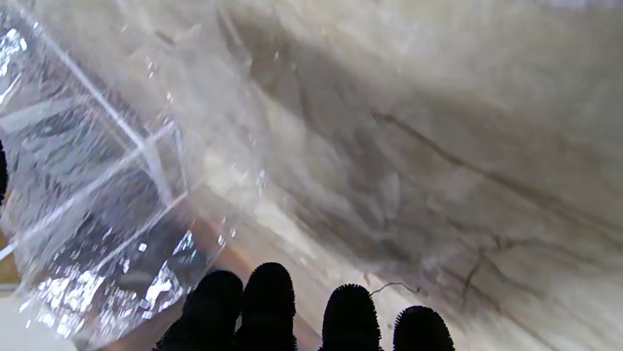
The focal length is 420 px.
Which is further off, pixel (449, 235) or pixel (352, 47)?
pixel (449, 235)
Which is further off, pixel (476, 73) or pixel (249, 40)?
pixel (249, 40)
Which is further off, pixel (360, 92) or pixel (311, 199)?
pixel (311, 199)
